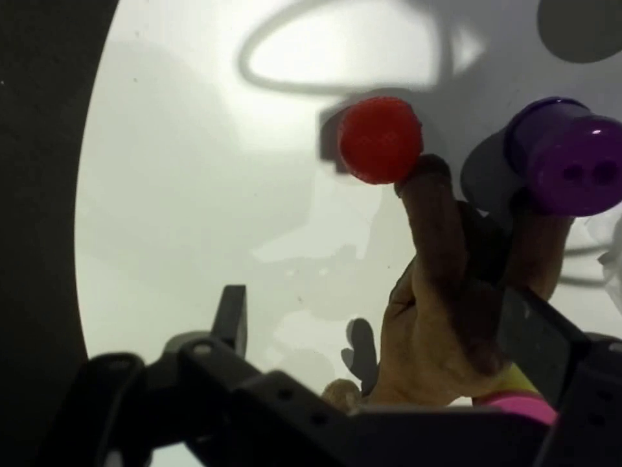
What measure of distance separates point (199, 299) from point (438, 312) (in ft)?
0.612

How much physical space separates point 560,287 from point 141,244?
0.278m

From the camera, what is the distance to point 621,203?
0.267m

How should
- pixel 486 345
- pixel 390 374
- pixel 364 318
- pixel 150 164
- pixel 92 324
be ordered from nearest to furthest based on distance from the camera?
1. pixel 486 345
2. pixel 390 374
3. pixel 150 164
4. pixel 364 318
5. pixel 92 324

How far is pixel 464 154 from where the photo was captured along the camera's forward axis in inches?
10.88

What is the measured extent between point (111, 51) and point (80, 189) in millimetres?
96

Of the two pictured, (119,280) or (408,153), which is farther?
(119,280)

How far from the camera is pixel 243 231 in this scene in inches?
12.39

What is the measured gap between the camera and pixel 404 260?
31.1cm

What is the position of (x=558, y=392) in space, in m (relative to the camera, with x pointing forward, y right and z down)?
(0.130, 0.066, 0.042)

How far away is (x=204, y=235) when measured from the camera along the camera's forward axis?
1.048 ft

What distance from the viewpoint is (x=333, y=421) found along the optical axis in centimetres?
8.4

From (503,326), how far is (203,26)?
0.212 metres

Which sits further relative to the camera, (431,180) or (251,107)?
(251,107)

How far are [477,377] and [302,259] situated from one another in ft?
0.448

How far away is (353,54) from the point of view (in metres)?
0.258

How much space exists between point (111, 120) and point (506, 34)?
228 mm

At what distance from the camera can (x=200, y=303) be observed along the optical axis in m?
0.346

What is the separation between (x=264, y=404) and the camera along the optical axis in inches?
3.45

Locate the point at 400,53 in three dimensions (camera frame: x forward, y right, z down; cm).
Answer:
(25.5, 4.7, -9.5)

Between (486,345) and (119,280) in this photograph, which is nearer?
(486,345)

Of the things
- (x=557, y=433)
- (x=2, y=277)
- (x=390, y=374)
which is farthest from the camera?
(x=2, y=277)

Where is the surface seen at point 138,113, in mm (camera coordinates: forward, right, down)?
(285, -105, -73)
